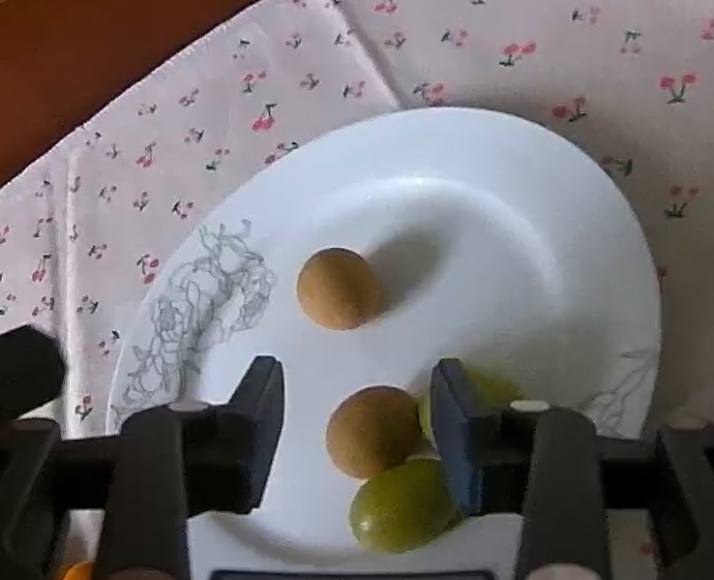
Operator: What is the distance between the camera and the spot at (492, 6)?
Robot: approximately 31.0 cm
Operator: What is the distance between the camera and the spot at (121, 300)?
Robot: approximately 32.3 cm
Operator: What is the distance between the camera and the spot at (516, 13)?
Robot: approximately 30.1 cm
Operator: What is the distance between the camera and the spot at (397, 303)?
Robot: approximately 24.6 cm
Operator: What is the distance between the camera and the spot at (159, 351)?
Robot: approximately 27.7 cm
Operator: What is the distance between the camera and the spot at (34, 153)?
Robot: approximately 43.5 cm
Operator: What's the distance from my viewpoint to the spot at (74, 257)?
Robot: approximately 35.9 cm
